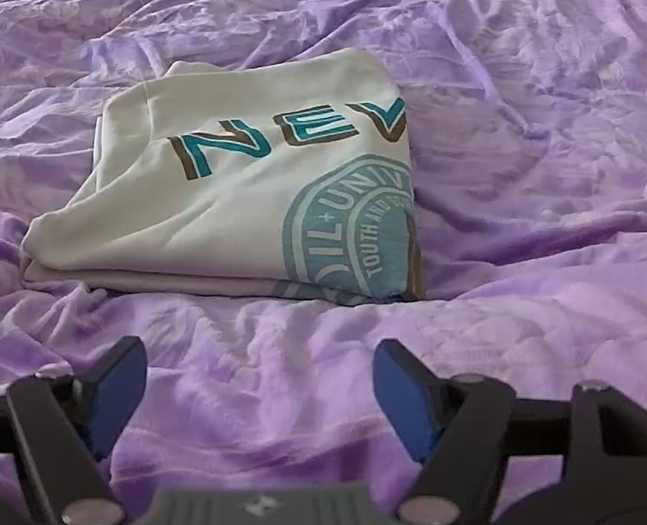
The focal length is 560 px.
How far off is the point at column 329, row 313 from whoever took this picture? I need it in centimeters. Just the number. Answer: 28.5
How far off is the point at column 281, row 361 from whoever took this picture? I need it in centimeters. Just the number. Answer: 23.4
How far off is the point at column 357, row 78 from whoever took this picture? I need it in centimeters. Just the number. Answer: 51.9
